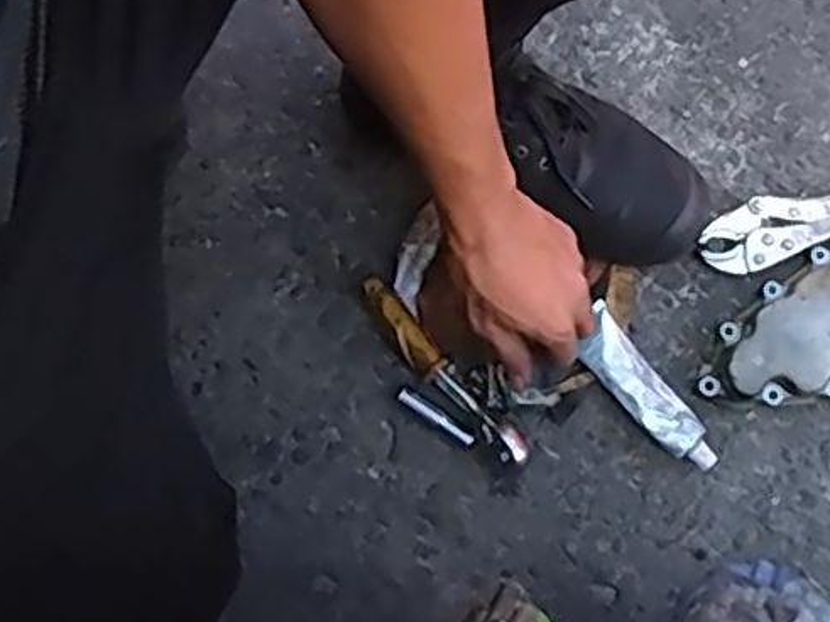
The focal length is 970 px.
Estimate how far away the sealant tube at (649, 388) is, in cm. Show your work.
Opposite edges: (593, 312), (717, 462)
Actual span across the view ~ 14.1 cm
Span in the image = sqrt((717 - 593)**2 + (462 - 312)**2) = 195 px
Distance = focal length * actual span / span in the image = 970 * 14.1 / 195 = 70.1 cm
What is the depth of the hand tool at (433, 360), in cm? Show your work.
Opposite edges: (361, 286), (523, 463)
Actual span across the view ~ 17.6 cm
Span in the image = sqrt((523 - 361)**2 + (463 - 286)**2) = 240 px
Distance = focal length * actual span / span in the image = 970 * 17.6 / 240 = 71.1 cm
